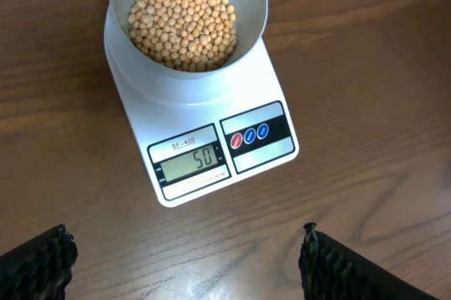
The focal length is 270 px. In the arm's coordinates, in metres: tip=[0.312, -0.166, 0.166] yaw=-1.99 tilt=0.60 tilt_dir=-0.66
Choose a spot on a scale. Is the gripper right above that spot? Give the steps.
Scale: pixel (210, 121)
Going straight down, the gripper lands at: (159, 206)
Error right in the picture ≈ 0.046 m
Error up in the picture ≈ 0.082 m
Picture right, in the arm's axes = (cos(yaw), sin(yaw)) = (cos(-1.99), sin(-1.99)) = (-0.407, -0.913)
Picture up, in the arm's axes = (-sin(yaw), cos(yaw)) = (0.913, -0.407)
Move = error right × picture right + error up × picture up = 0.046 × (-0.407, -0.913) + 0.082 × (0.913, -0.407) = (0.056, -0.075) m
Goal = tip + move = (0.312, -0.166) + (0.056, -0.075) = (0.368, -0.241) m
Length of the move = √(0.056² + (-0.075)²) = 0.094 m
Lined up (within 0.02 m)? 0.094 ≥ 0.02, so no
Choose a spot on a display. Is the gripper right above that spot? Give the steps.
Display: pixel (198, 159)
Going straight down, the gripper lands at: (159, 206)
Error right in the picture ≈ 0.034 m
Error up in the picture ≈ 0.046 m
Picture right, in the arm's axes = (cos(yaw), sin(yaw)) = (cos(-1.99), sin(-1.99)) = (-0.407, -0.913)
Picture up, in the arm's axes = (-sin(yaw), cos(yaw)) = (0.913, -0.407)
Move = error right × picture right + error up × picture up = 0.034 × (-0.407, -0.913) + 0.046 × (0.913, -0.407) = (0.028, -0.050) m
Goal = tip + move = (0.312, -0.166) + (0.028, -0.050) = (0.340, -0.216) m
Length of the move = √(0.028² + (-0.050)²) = 0.057 m
Lined up (within 0.02 m)? 0.057 ≥ 0.02, so no
